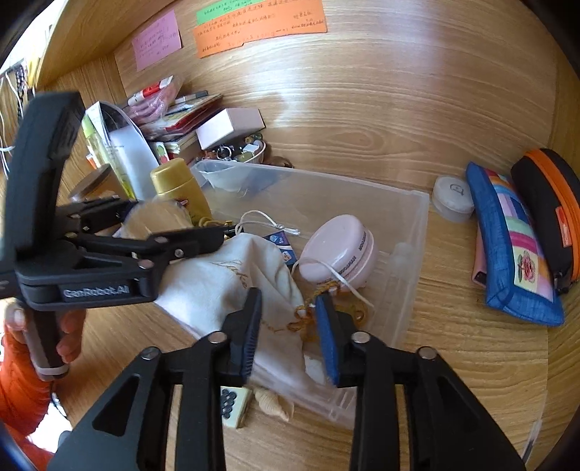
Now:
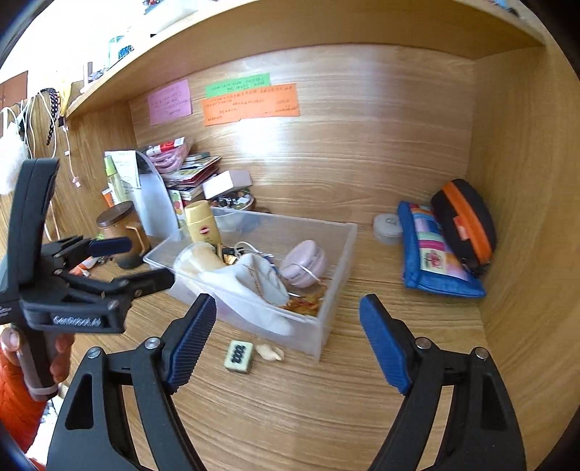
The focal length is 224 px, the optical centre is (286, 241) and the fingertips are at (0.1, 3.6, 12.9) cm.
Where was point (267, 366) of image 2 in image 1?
[269, 419]
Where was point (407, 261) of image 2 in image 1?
[494, 265]
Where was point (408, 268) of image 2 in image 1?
[496, 277]
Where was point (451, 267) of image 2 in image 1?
[541, 281]
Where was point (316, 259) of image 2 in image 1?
[361, 254]
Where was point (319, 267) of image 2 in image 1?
[366, 265]
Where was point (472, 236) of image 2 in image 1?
[574, 241]
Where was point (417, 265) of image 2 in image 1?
[509, 276]
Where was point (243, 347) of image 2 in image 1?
[234, 395]
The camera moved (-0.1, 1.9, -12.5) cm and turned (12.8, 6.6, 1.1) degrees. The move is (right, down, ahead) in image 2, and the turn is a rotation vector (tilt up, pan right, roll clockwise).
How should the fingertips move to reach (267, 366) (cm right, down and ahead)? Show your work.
In image 1: (269, 419)
Lens distortion: too large to triangulate
Depth by eye: about 21.6 cm
Right of the camera: about -2.1 cm
Down from the camera: about 13.6 cm
Offset = (right, down, depth) - fingertips = (-2.1, 13.6, 21.6) - (0.1, 3.6, 12.9) = (-2.2, 10.0, 8.7) cm
Between the fingers? no
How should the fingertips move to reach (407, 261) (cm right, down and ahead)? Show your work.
In image 1: (494, 265)
Lens distortion: too large to triangulate
Depth by eye: about 26.0 cm
Right of the camera: about 15.7 cm
Down from the camera: about 2.7 cm
Offset = (right, down, depth) - fingertips = (15.7, 2.7, 26.0) - (0.1, 3.6, 12.9) = (15.6, -0.9, 13.1) cm
Between the fingers? no
